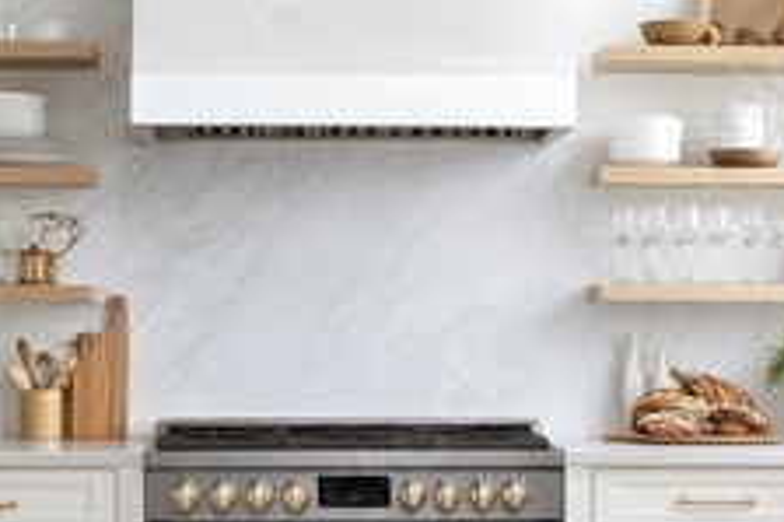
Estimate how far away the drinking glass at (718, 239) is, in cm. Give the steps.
Endpoints: (720, 205), (720, 283)
True size ≈ 19.4 cm
Size in the image = 283 − 205 = 78 px
Focal length ≈ 2050 px
Depth = focal length × true size / size in the image = 2050 × 19.4 / 78 = 509.9 cm
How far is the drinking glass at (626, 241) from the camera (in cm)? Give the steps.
Endpoints: (624, 208), (624, 283)
True size ≈ 19.1 cm
Size in the image = 283 − 208 = 75 px
Depth = focal length × true size / size in the image = 2050 × 19.1 / 75 = 522.1 cm
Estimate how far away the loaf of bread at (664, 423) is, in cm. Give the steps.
Endpoints: (633, 424), (703, 424)
True size ≈ 16.8 cm
Size in the image = 703 − 633 = 70 px
Depth = focal length × true size / size in the image = 2050 × 16.8 / 70 = 492.0 cm
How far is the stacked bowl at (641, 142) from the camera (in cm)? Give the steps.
Endpoints: (610, 139), (683, 139)
True size ≈ 18.4 cm
Size in the image = 683 − 610 = 73 px
Depth = focal length × true size / size in the image = 2050 × 18.4 / 73 = 516.7 cm
